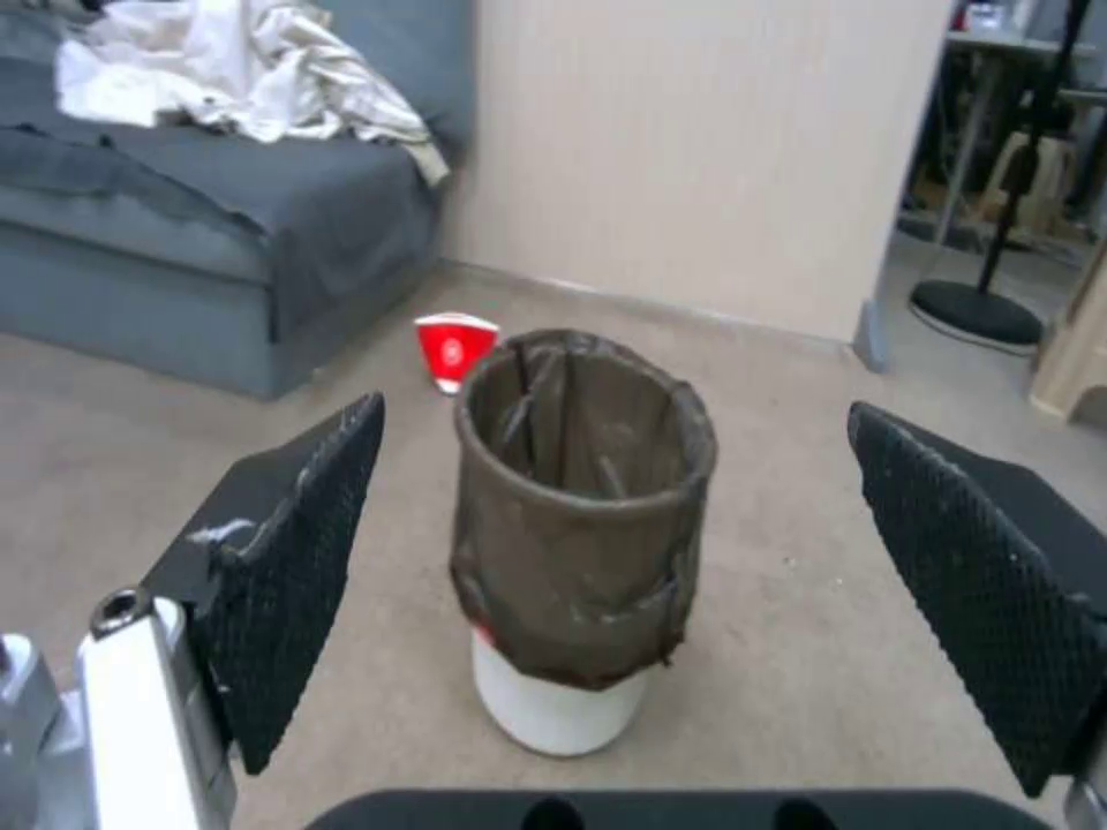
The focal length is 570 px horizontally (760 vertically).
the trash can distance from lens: 45 centimetres
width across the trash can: 23 centimetres
